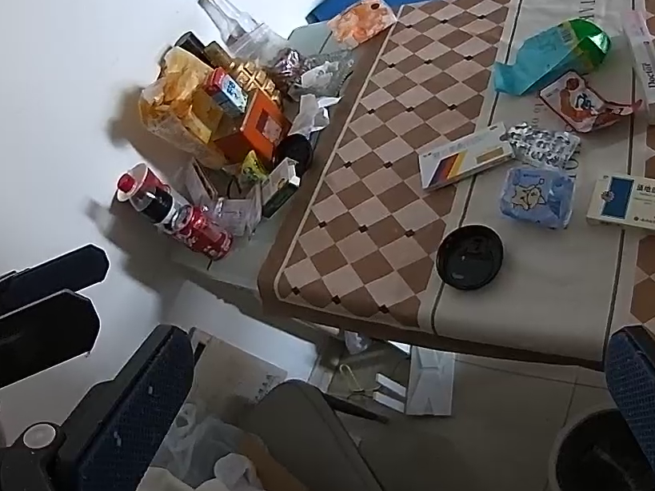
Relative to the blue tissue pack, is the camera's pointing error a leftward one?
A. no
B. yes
B.
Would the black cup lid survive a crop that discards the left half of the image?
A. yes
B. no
A.
